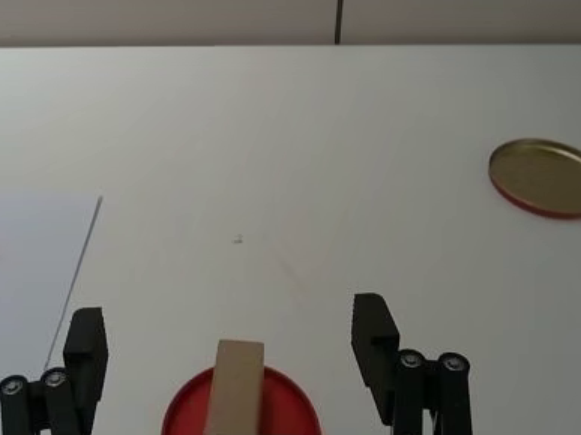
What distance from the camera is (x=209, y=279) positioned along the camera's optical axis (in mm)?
321

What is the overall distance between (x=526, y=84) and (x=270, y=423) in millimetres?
319

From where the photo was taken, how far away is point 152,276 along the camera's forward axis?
31.9cm

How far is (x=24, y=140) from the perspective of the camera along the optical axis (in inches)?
15.35

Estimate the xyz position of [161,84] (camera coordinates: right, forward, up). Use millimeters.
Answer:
(-98, 437, 101)

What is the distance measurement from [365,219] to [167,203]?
119 millimetres

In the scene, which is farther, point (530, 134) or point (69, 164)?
point (530, 134)

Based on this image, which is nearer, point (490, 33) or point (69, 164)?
point (69, 164)

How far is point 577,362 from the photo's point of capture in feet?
0.98

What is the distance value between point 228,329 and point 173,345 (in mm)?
29

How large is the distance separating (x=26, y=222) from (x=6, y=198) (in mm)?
27

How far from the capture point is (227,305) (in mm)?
310

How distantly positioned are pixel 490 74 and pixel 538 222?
0.15 m

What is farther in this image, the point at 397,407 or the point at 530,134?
the point at 530,134

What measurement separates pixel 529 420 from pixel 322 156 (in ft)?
0.62

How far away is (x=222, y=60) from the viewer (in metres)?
0.46

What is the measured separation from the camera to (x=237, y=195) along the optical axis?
1.193 ft

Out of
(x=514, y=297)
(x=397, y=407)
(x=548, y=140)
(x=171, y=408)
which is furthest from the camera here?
(x=548, y=140)

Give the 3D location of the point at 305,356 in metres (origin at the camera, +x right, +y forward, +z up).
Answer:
(0.006, 0.292, -0.066)

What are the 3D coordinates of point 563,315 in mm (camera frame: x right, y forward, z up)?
(133, 316, -48)

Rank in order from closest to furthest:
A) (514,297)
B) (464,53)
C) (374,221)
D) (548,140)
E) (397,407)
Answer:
(397,407)
(514,297)
(374,221)
(548,140)
(464,53)

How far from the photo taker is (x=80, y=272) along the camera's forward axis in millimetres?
318

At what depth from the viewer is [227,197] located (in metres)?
0.36
